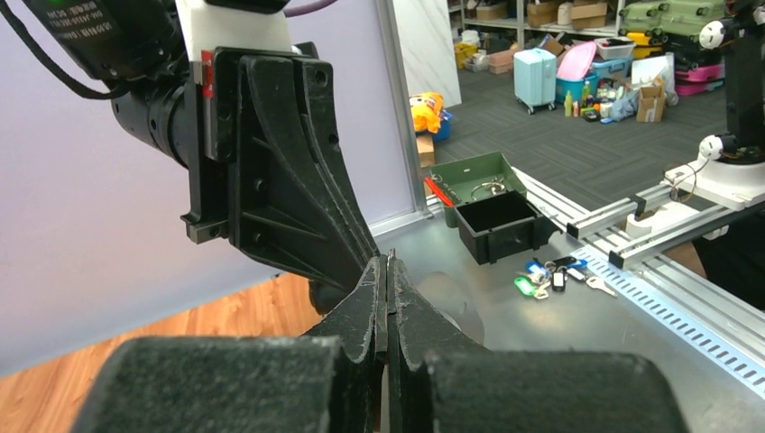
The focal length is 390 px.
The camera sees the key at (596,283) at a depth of 661 mm.
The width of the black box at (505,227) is 158 mm.
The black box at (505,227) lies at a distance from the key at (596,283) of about 178 mm.
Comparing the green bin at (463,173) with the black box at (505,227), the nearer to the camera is the black box.
